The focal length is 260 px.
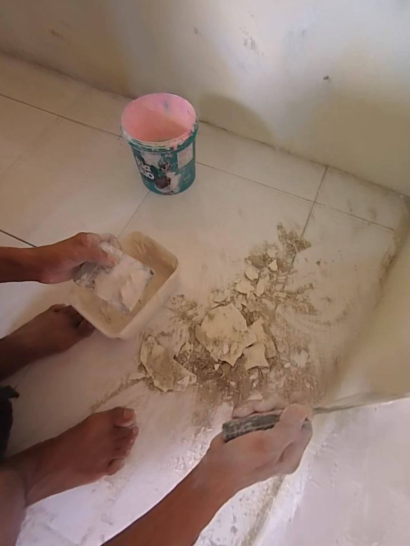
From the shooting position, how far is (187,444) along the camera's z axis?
0.465 metres

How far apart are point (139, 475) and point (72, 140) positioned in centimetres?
93.6

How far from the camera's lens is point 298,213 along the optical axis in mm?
651

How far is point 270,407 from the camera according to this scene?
0.318 meters

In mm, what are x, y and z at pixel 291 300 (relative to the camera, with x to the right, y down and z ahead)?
(188, 60, 566)

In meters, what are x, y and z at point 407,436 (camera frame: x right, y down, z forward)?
(0.203, 0.165, 0.263)

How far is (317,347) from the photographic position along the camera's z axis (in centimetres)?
52.8

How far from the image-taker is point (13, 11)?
33.25 inches

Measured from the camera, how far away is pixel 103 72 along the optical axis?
0.862 metres

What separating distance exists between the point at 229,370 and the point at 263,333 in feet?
0.328

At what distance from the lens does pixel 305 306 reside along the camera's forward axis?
56.2cm

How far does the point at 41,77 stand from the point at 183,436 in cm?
127.0

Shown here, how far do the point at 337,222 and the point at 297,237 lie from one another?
113 mm

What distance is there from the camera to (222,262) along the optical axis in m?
0.609

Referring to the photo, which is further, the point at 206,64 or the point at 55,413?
the point at 206,64

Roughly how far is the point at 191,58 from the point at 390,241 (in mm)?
684

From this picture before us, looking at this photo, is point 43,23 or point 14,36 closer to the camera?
point 43,23

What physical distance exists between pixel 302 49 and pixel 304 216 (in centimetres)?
34.6

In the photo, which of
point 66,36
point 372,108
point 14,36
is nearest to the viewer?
point 372,108

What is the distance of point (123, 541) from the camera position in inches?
10.98

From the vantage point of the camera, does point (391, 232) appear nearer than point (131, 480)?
No

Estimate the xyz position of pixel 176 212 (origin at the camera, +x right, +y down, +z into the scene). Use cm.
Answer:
(-8.0, -17.3, 74.0)

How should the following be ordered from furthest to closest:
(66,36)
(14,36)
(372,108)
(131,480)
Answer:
(14,36) → (66,36) → (372,108) → (131,480)
